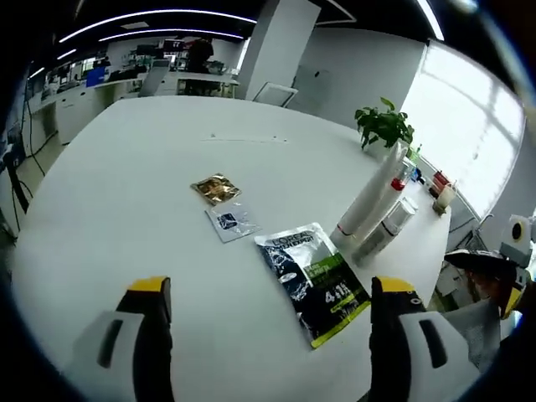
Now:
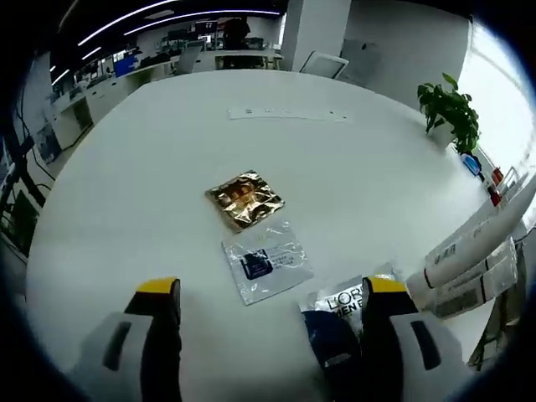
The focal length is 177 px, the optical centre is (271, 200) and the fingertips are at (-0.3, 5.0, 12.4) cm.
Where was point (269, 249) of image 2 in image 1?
[233, 214]
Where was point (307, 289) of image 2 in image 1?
[259, 235]
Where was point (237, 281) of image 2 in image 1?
[217, 230]
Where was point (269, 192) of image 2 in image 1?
[231, 185]
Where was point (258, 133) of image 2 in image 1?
[221, 151]
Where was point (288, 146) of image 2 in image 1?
[242, 160]
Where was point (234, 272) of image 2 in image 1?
[215, 225]
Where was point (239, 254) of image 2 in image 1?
[217, 215]
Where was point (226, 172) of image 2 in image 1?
[201, 173]
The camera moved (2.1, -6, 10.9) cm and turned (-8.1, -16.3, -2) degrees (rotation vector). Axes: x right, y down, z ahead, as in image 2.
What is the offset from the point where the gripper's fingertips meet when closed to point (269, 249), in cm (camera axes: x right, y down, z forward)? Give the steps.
In image 1: (233, 214)
Lens distortion: small
With the camera's turn undone = (233, 214) rotated by (8.1, 16.3, 2) degrees = (284, 188)
Disparity in y = 188 - 249 = -61 px
Pixels from centre = 188 - 200 = -12 px
Depth = (focal length × move down - pixels from centre × move ahead) / disparity = (177 × (-6) - (-12) × 10.9) / (-61) = (-1062 - (-130.8)) / (-61) = -931.2 / (-61) = 15.3 cm
Right of the camera ≈ -0.3 cm
Down from the camera ≈ 4.3 cm
From the fingertips = (right, down, depth) - fingertips = (-0.3, 4.3, 15.3) - (-0.3, 5.0, 12.4) = (0.0, -0.7, 2.9) cm
Between the fingers? no
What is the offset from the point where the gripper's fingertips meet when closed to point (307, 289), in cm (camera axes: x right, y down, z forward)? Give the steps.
In image 1: (259, 235)
Lens distortion: too large to triangulate
Estimated depth ≈ 13.3 cm
Right of the camera ≈ 3.0 cm
Down from the camera ≈ 7.5 cm
From the fingertips = (right, down, depth) - fingertips = (3.0, 7.5, 13.3) - (-0.3, 5.0, 12.4) = (3.3, 2.5, 0.9) cm
Between the fingers? no
